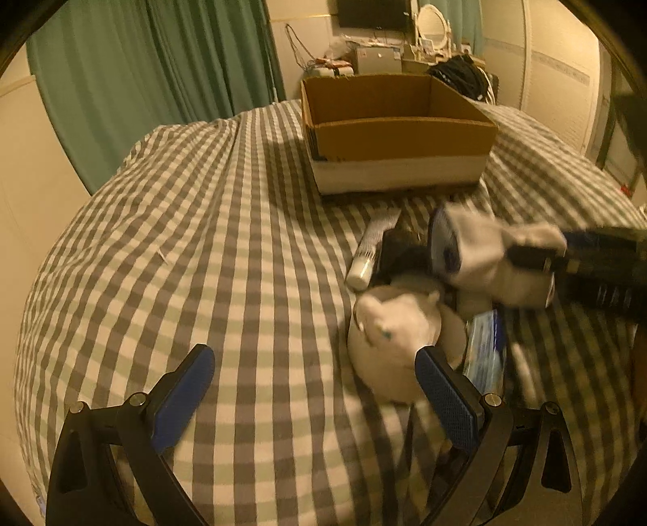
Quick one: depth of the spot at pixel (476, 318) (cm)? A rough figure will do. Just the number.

16

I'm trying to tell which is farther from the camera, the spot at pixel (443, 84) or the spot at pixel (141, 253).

spot at pixel (443, 84)

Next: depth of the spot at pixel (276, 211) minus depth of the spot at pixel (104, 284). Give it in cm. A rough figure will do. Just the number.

12

